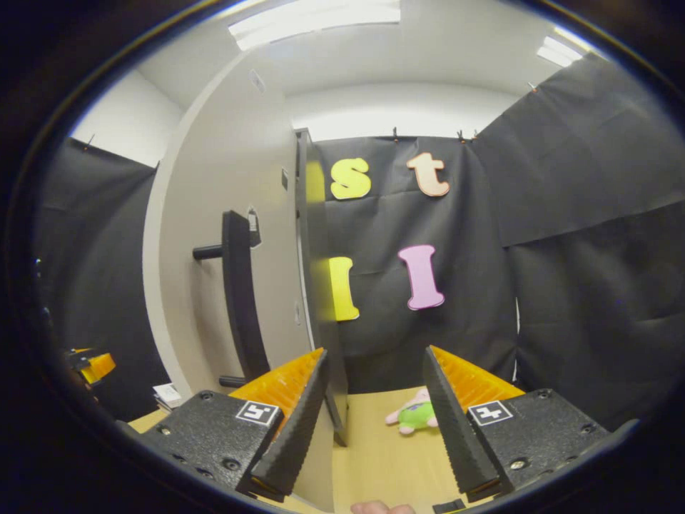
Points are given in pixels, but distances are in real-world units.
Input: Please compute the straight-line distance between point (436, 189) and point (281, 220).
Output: roughly 829 millimetres
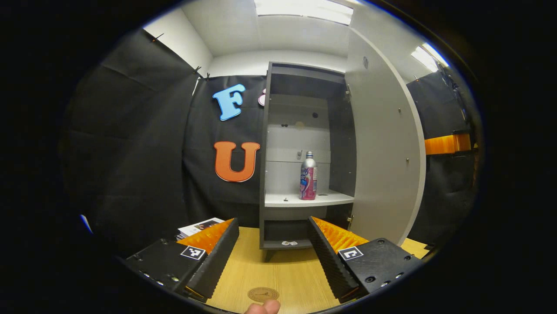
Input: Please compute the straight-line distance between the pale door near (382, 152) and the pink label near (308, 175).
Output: roughly 269 millimetres
